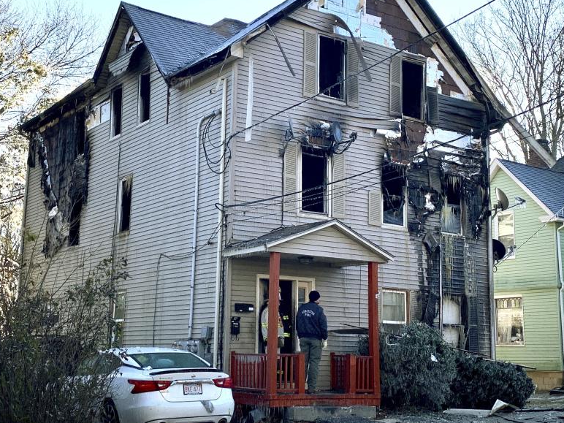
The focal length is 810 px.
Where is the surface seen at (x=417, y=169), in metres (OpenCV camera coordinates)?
(3.18, -0.98, 19.04)

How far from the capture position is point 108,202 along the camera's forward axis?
20.4 m

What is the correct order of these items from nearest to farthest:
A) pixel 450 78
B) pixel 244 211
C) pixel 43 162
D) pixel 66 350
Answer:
pixel 66 350 < pixel 244 211 < pixel 450 78 < pixel 43 162

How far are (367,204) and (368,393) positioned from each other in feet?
15.2

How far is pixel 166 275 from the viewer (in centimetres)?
1755

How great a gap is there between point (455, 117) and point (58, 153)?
11.4 meters

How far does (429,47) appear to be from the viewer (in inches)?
780

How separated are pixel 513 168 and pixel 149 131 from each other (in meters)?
14.0

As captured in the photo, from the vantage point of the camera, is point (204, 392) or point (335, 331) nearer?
point (204, 392)

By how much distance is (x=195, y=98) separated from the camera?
17.7 metres

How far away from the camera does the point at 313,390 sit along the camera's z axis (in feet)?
48.1

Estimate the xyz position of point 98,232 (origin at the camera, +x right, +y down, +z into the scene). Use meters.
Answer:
(-4.67, 0.54, 20.59)

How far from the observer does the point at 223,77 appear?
55.2 feet

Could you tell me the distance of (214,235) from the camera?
16079mm

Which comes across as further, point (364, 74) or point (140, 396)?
point (364, 74)

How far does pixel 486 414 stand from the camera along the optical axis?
49.5 ft

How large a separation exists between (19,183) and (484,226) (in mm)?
15677

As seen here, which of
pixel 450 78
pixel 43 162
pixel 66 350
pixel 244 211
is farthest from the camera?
pixel 43 162

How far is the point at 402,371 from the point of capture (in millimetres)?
15640

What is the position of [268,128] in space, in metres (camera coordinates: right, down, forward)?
(-0.28, -1.71, 16.75)

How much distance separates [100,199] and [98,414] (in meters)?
11.5

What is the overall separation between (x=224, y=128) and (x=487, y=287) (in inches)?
320

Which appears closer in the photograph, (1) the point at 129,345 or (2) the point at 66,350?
(2) the point at 66,350
